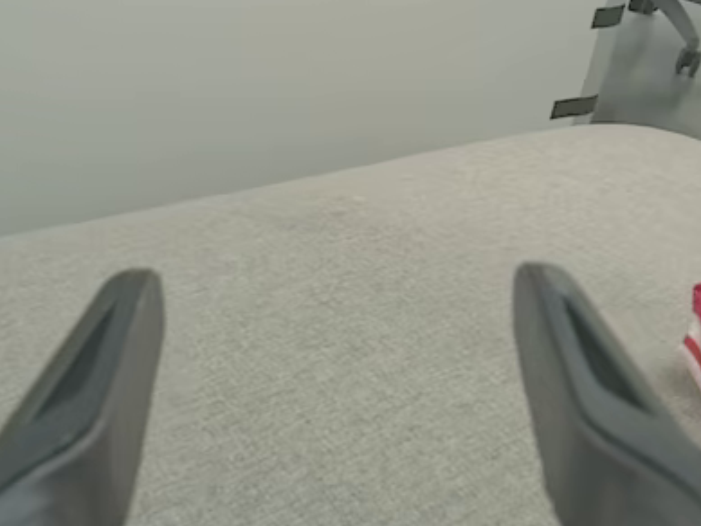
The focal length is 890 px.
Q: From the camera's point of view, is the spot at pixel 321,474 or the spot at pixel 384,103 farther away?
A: the spot at pixel 384,103
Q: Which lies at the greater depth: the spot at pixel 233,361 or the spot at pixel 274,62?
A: the spot at pixel 274,62
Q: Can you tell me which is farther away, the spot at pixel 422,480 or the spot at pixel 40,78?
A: the spot at pixel 40,78
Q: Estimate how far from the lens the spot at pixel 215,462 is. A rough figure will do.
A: 10 in
